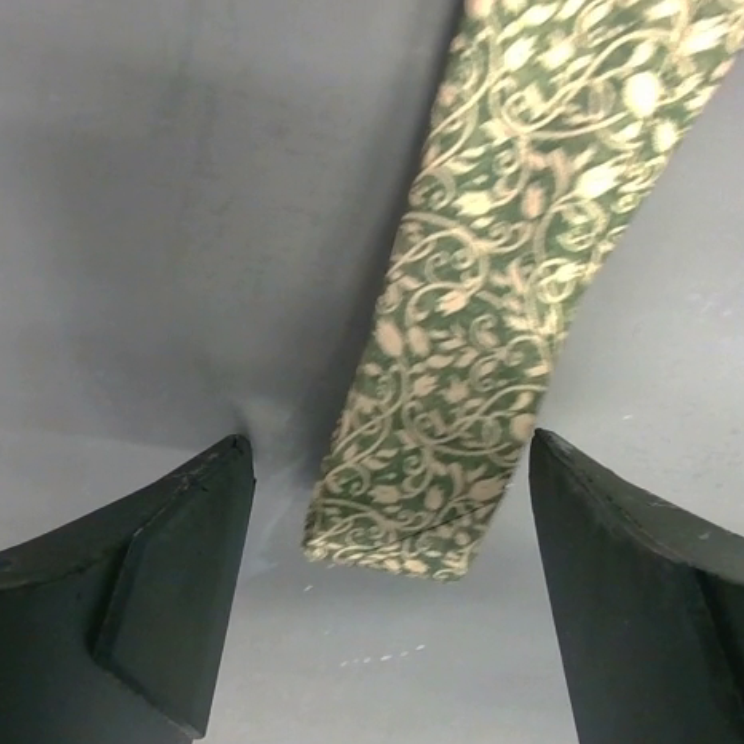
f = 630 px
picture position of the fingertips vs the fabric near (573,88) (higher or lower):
lower
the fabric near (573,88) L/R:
right
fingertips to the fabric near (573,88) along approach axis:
1.4cm
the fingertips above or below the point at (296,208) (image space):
below
